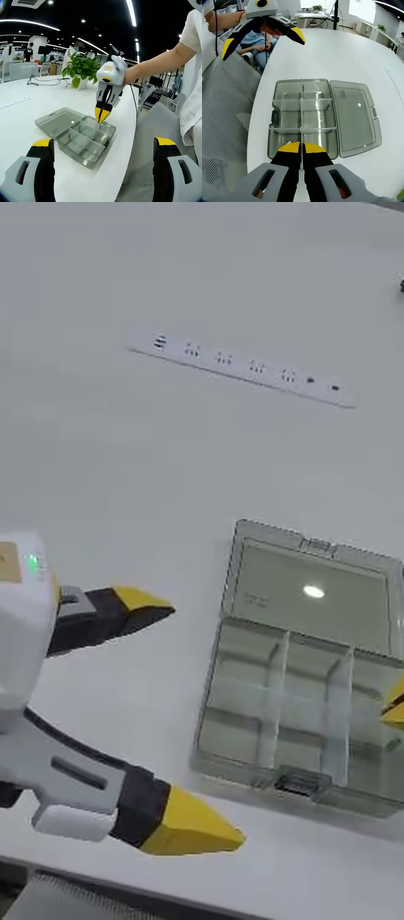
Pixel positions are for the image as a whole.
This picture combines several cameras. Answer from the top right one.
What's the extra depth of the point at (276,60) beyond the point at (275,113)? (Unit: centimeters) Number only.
14.4

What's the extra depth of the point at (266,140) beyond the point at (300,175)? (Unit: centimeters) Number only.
3.8

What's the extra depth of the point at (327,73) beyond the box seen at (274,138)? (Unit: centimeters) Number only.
10.9

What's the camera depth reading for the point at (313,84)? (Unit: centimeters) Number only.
19.5

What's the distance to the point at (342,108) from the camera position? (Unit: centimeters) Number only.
17.3

